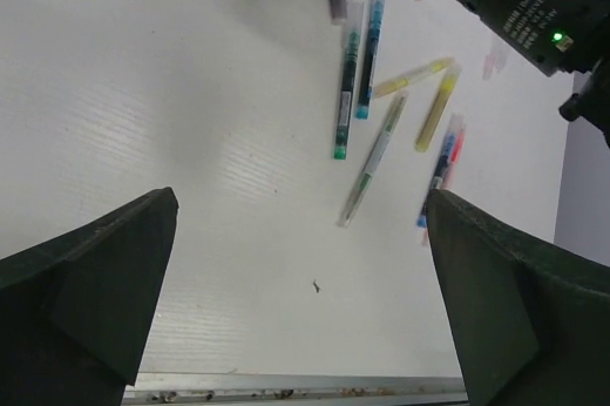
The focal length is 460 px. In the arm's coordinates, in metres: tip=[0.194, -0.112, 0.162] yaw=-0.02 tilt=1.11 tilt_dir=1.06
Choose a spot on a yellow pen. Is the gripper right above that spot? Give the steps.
Yellow pen: at (439, 102)
Where the gripper would land: (120, 182)
Offset right in the image: about 0.338 m
Offset up in the image: about 0.071 m
Image right, in the arm's axes = (cos(yaw), sin(yaw)) = (cos(-0.02), sin(-0.02)) = (1.000, -0.020)
Image up, in the arm's axes = (-sin(yaw), cos(yaw)) = (0.020, 1.000)
Move = offset right * image right + offset up * image up = 0.338 * (1.000, -0.020) + 0.071 * (0.020, 1.000) = (0.339, 0.064) m
Goal = tip + move = (0.194, -0.112) + (0.339, 0.064) = (0.533, -0.048) m
Length of the move = sqrt(0.339^2 + 0.064^2) = 0.345 m
Lined up (within 0.02 m)? 0.345 >= 0.02, so no
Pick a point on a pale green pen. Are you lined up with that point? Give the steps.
Pale green pen: at (372, 161)
Where the gripper would land: (120, 182)
Offset right in the image: about 0.226 m
Offset up in the image: about 0.009 m
Image right, in the arm's axes = (cos(yaw), sin(yaw)) = (cos(-0.02), sin(-0.02)) = (1.000, -0.020)
Image up, in the arm's axes = (-sin(yaw), cos(yaw)) = (0.020, 1.000)
Move = offset right * image right + offset up * image up = 0.226 * (1.000, -0.020) + 0.009 * (0.020, 1.000) = (0.226, 0.004) m
Goal = tip + move = (0.194, -0.112) + (0.226, 0.004) = (0.420, -0.108) m
Length of the move = sqrt(0.226^2 + 0.004^2) = 0.226 m
Lined up (within 0.02 m)? 0.226 >= 0.02, so no
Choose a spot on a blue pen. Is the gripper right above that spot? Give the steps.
Blue pen: at (370, 55)
Where the gripper would land: (120, 182)
Offset right in the image: about 0.220 m
Offset up in the image: about 0.104 m
Image right, in the arm's axes = (cos(yaw), sin(yaw)) = (cos(-0.02), sin(-0.02)) = (1.000, -0.020)
Image up, in the arm's axes = (-sin(yaw), cos(yaw)) = (0.020, 1.000)
Move = offset right * image right + offset up * image up = 0.220 * (1.000, -0.020) + 0.104 * (0.020, 1.000) = (0.222, 0.100) m
Goal = tip + move = (0.194, -0.112) + (0.222, 0.100) = (0.416, -0.012) m
Length of the move = sqrt(0.222^2 + 0.100^2) = 0.243 m
Lined up (within 0.02 m)? 0.243 >= 0.02, so no
